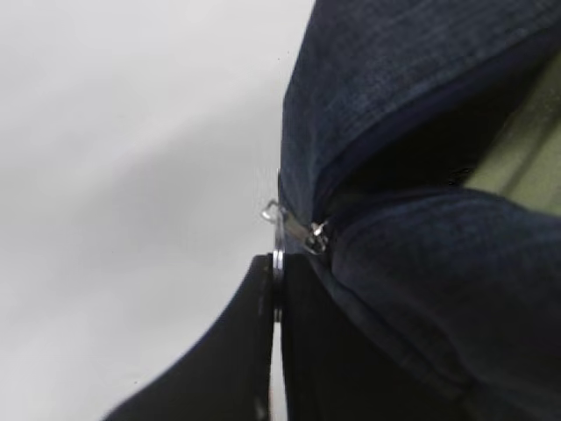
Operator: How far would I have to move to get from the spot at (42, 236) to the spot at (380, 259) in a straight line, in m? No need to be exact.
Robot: 0.25
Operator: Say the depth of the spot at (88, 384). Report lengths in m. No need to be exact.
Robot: 0.22
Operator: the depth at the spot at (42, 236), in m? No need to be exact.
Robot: 0.28
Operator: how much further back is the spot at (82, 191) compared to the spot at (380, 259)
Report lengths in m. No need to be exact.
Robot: 0.20
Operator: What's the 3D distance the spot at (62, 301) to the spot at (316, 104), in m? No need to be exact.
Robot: 0.21
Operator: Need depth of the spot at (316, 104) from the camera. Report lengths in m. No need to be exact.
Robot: 0.12
